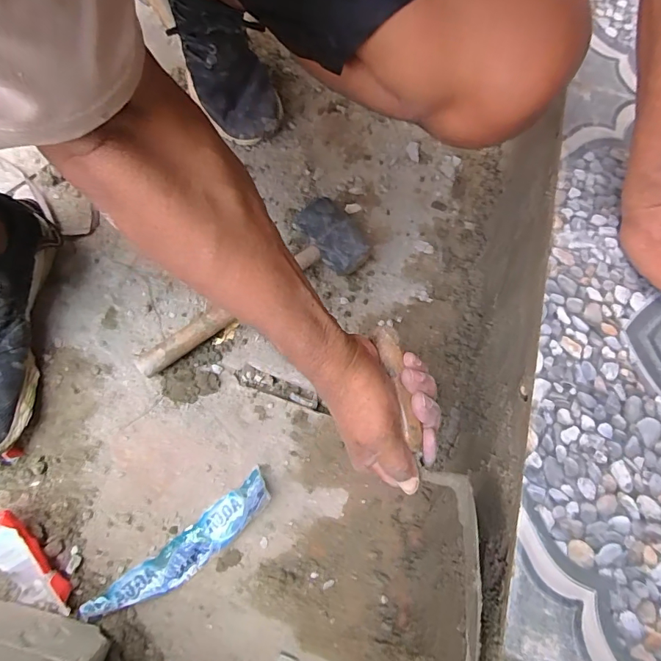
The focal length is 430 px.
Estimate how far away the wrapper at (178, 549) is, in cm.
43.9
